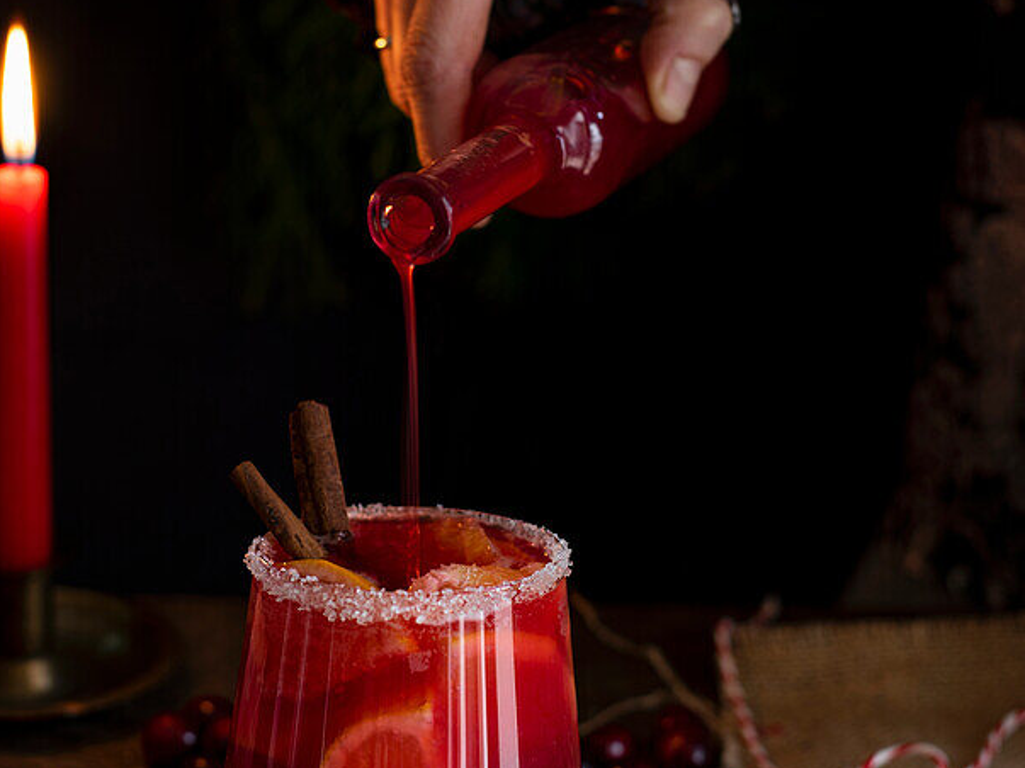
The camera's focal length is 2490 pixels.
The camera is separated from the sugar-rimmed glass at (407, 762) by 62.5 centimeters.
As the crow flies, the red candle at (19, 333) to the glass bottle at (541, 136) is 23.1 centimeters.
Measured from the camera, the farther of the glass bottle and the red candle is the red candle.
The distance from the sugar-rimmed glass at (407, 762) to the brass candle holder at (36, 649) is 26.6 centimeters.
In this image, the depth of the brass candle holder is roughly 85.8 centimeters.
